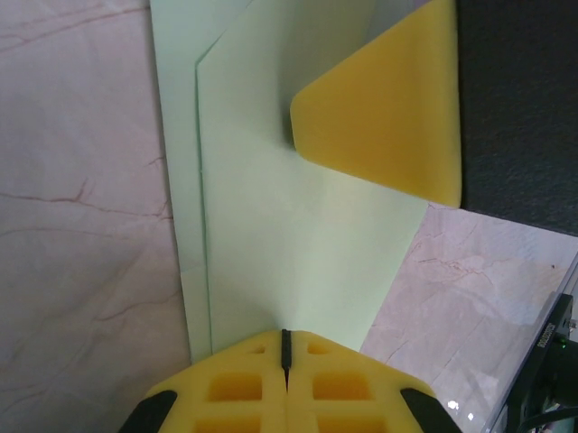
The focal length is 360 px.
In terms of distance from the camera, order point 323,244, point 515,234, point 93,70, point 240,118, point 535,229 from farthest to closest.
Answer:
point 535,229
point 515,234
point 323,244
point 240,118
point 93,70

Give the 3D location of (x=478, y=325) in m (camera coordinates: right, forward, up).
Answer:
(0.117, 0.212, -0.065)

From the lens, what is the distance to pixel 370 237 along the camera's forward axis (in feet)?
0.40

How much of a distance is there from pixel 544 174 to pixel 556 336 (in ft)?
1.31

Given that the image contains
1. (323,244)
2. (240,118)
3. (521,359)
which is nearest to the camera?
(240,118)

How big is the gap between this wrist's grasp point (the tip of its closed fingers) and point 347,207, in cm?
4.6

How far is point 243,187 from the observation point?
0.08 metres

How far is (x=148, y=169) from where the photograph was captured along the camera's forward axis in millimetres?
67

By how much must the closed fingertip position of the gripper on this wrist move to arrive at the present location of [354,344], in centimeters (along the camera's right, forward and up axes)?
(2.4, 2.9, -0.8)

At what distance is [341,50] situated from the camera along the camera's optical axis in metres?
0.10

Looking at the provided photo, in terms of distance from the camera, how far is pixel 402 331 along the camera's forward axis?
0.478ft

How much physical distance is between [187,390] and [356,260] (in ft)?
0.23

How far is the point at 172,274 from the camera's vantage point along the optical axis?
0.238ft

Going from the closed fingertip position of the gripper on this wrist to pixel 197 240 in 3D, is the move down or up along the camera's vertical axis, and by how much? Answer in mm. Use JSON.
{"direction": "up", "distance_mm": 30}

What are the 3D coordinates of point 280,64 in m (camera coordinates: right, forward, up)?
(-0.001, 0.085, 0.037)

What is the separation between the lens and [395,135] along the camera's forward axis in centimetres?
6.2

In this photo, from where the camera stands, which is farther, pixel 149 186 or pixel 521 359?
pixel 521 359

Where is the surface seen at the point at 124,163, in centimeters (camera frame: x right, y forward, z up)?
(-2.9, 6.3, 1.0)

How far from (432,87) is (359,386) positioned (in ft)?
0.18

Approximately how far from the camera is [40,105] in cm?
5.4

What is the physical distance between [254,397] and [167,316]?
24 millimetres

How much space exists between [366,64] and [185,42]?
0.04 meters

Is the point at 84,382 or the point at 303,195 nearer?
the point at 84,382

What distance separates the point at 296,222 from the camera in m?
0.10

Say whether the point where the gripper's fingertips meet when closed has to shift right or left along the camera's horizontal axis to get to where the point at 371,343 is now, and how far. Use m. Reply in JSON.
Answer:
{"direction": "right", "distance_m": 0.032}

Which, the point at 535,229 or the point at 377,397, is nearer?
the point at 377,397

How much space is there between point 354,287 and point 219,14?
0.09 m
